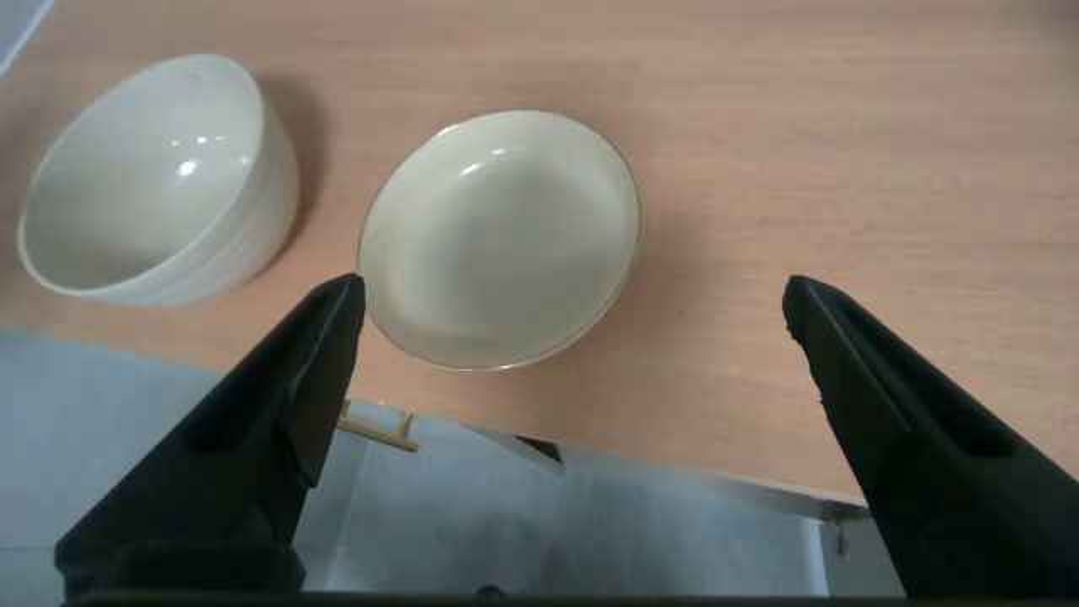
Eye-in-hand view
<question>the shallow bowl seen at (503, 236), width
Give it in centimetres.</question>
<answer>I'd estimate 13.3 cm.</answer>
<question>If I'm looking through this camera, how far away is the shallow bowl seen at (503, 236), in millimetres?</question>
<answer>The shallow bowl seen at (503, 236) sits about 273 mm away.</answer>
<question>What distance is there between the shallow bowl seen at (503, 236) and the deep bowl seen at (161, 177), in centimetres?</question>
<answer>Best guess: 21.5 cm.</answer>
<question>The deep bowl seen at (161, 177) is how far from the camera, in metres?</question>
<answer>It's roughly 0.325 m from the lens.</answer>
